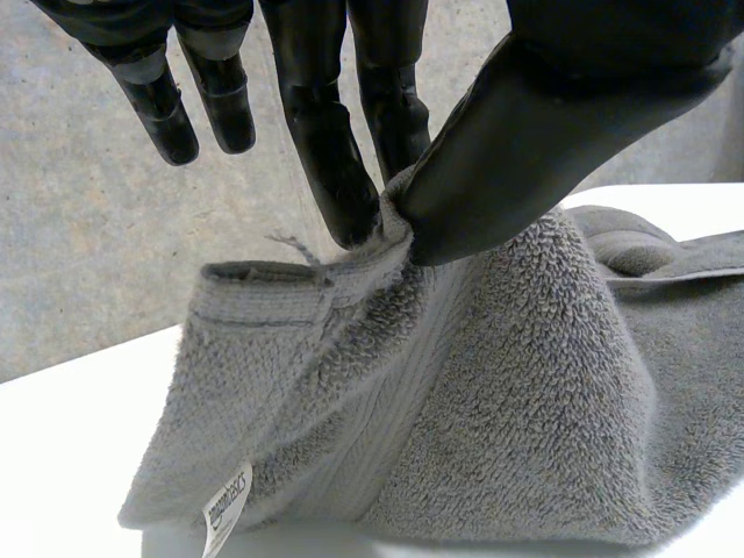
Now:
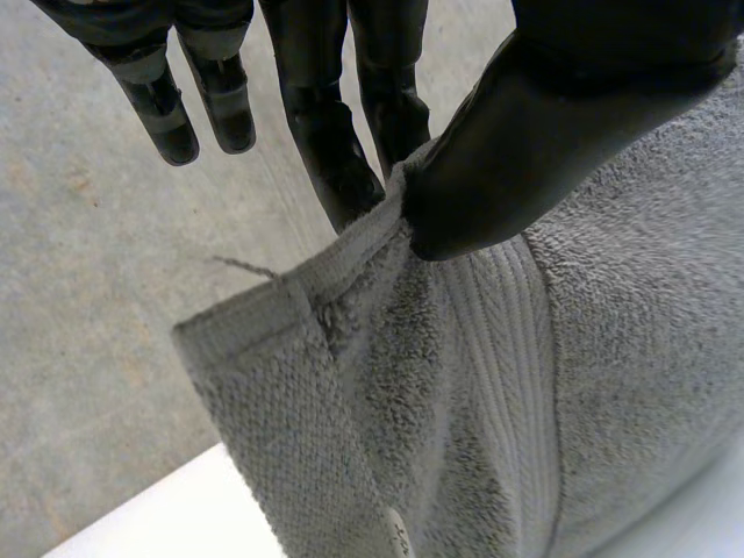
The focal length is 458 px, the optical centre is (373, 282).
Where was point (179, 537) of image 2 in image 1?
[88, 402]
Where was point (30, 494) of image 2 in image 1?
out of view
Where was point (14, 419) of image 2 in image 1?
out of view
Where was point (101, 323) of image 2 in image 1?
[55, 177]
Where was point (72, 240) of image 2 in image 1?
[38, 79]
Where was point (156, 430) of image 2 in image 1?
[94, 303]
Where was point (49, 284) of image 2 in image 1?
[4, 120]
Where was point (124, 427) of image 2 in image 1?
[61, 291]
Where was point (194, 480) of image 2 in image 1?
[122, 358]
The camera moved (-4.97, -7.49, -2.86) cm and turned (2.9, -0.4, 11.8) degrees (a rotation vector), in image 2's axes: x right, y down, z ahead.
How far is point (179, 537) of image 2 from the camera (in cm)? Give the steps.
In image 1: (88, 402)
Lens distortion: small
With the camera's turn undone = (88, 402) rotated by (-2.9, 0.4, -11.8) degrees = (121, 483)
Shift in x = 121 − 179 = -58 px
Pixels from centre = 121 − 373 = -252 px
Depth = (focal length × move right − pixels from centre × move ahead) ÷ shift = (458 × (-4.97) − (-252) × (-2.86)) ÷ (-58) = (-2276.26 − 720.72) ÷ (-58) = -2996.98 ÷ (-58) = 51.7 cm
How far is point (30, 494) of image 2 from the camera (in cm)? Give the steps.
In image 1: out of view, so can't triangulate
Estimated depth ≈ 57.8 cm
